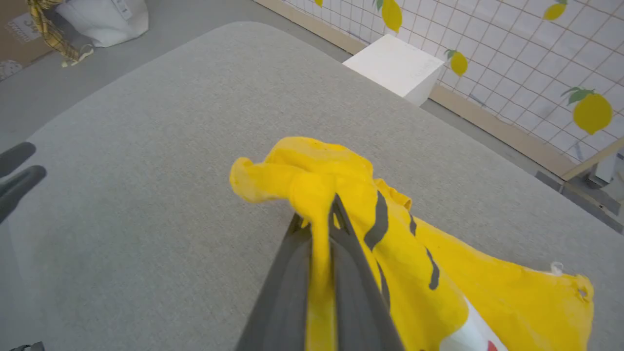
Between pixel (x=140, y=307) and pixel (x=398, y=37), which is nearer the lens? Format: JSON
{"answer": "pixel (x=140, y=307)"}
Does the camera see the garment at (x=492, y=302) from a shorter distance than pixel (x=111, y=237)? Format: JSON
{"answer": true}
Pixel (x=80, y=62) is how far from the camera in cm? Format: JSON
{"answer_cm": 105.7}
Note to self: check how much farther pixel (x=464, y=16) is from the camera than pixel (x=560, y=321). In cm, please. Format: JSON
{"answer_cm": 42.3}
